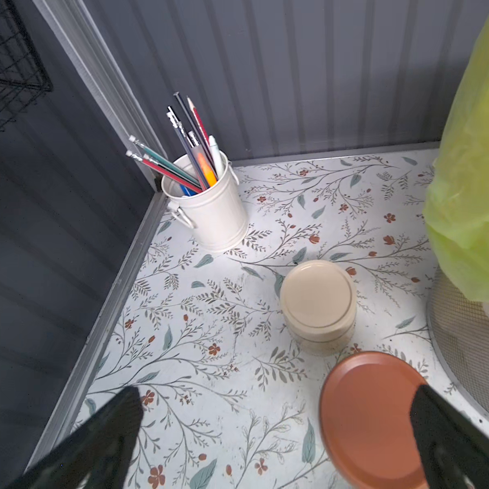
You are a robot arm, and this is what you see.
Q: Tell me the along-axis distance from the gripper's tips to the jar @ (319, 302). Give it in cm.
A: 16.0cm
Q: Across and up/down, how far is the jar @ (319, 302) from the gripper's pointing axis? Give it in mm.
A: 45mm to the right, 86mm down
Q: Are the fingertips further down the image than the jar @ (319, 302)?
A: yes
